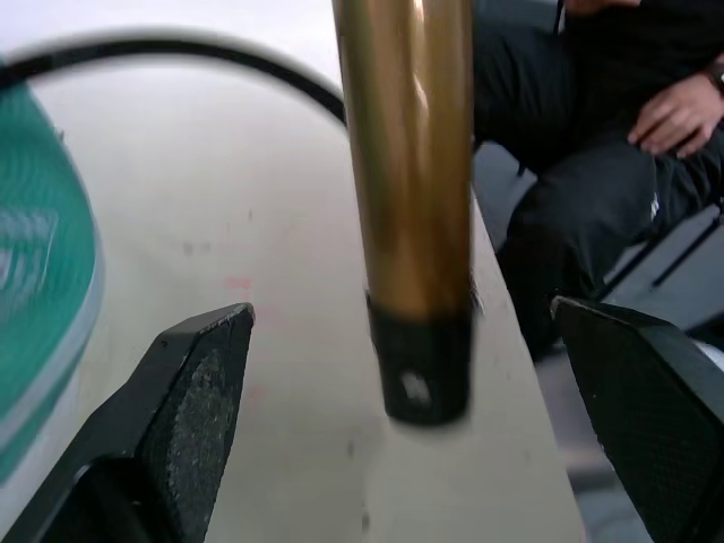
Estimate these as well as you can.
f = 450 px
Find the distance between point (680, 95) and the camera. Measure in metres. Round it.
0.75
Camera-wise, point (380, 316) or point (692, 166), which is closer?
point (380, 316)
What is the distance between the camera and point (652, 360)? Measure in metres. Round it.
0.07
